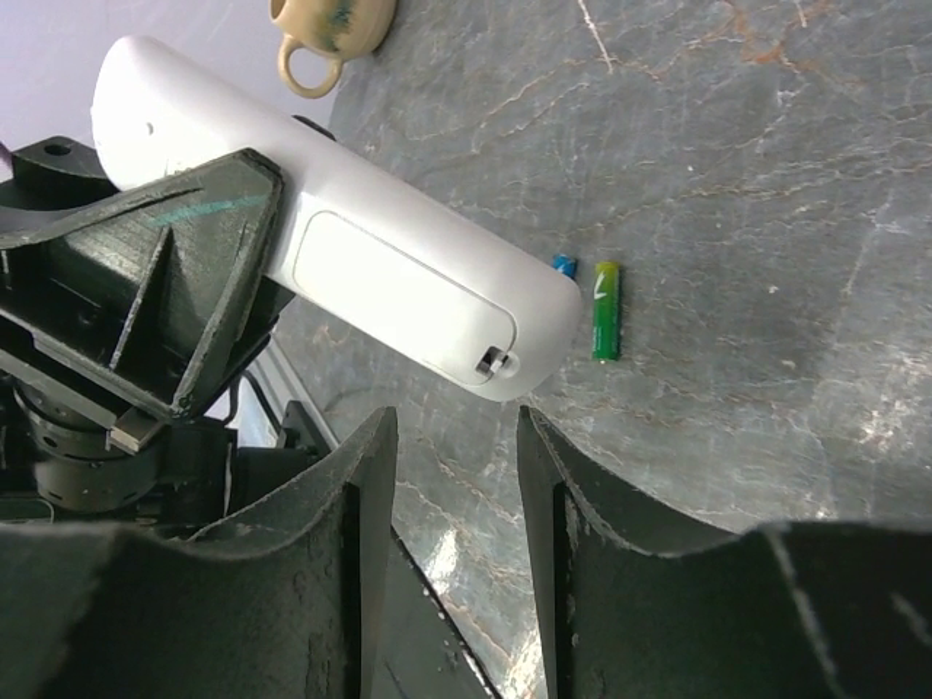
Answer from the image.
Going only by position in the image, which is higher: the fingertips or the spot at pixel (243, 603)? The fingertips are higher in the image.
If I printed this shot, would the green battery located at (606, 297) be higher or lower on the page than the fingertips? The green battery located at (606, 297) is higher in the shot.
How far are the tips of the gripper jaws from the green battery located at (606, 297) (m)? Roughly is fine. The gap is 0.12 m.
